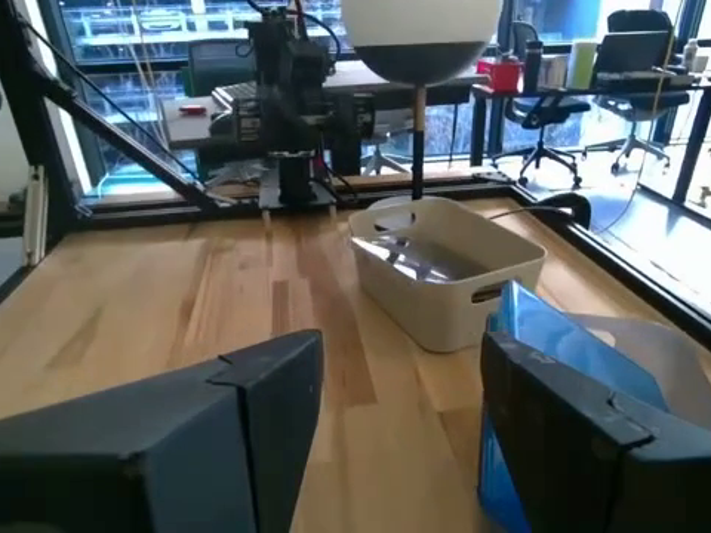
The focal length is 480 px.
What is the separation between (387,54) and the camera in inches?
22.51

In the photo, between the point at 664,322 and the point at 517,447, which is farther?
the point at 664,322

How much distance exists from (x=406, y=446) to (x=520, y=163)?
3.399 m

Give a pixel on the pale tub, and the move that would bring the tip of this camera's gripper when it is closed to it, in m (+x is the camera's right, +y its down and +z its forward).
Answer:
[443, 267], offset (0.094, -0.018, 0.462)

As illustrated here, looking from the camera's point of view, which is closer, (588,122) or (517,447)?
(517,447)

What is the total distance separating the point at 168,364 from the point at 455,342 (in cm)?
27.0

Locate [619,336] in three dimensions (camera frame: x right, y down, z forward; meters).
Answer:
(0.197, 0.052, 0.351)

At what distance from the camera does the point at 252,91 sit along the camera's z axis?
0.604 meters

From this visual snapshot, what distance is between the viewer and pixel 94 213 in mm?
764

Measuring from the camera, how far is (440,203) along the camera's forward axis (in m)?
0.603

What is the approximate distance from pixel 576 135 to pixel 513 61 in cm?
136.3

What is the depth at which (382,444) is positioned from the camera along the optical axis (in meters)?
0.357

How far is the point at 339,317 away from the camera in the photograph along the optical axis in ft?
1.682

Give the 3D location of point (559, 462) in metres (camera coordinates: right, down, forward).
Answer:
(0.031, 0.030, 0.072)

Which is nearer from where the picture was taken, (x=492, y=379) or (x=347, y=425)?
(x=492, y=379)

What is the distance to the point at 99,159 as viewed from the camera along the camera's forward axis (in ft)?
9.251

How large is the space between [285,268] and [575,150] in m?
3.431

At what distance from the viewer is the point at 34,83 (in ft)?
2.103
